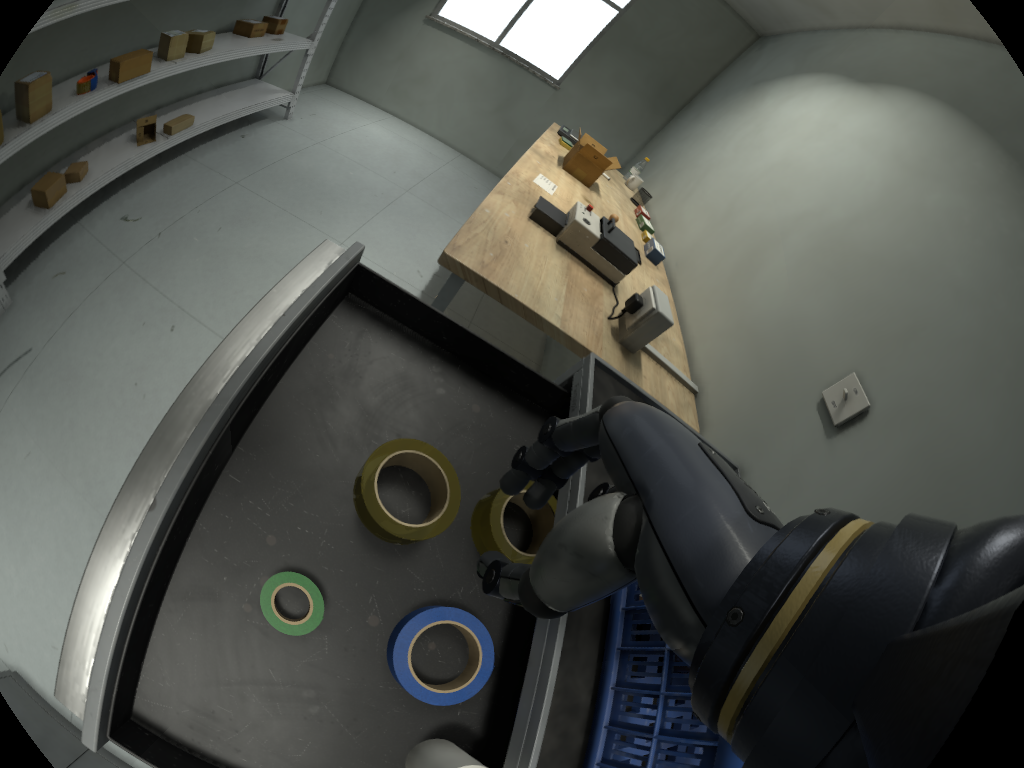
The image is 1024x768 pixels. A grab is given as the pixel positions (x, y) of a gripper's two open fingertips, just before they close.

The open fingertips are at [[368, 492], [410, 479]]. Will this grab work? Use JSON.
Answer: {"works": false, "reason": "too_narrow"}

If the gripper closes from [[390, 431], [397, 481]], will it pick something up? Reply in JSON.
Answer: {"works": true}

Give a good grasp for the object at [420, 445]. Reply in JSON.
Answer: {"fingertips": [[369, 446], [389, 475]]}

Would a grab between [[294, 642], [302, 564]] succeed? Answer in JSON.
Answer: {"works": true}

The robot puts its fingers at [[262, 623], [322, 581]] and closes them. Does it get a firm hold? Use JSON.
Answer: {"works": true}

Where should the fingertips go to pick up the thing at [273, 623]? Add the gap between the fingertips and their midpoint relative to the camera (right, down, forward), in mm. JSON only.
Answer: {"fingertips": [[251, 596], [332, 606]], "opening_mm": 81, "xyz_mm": [-207, 206, 252]}

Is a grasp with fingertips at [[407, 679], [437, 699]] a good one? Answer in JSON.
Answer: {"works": false, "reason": "too_narrow"}

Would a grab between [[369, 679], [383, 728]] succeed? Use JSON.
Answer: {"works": false, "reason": "misses"}

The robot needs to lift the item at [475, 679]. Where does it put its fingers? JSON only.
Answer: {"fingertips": [[415, 705], [429, 673]]}

